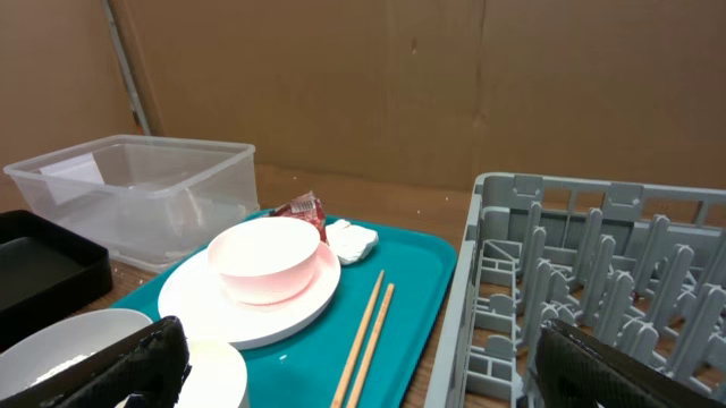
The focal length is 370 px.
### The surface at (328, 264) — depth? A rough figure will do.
41 centimeters

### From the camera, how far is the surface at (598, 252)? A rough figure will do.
31 centimeters

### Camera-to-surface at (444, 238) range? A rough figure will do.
49 centimeters

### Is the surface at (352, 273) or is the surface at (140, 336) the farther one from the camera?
The surface at (352, 273)

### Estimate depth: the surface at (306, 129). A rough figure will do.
73 centimeters

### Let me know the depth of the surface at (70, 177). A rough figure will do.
59 centimeters

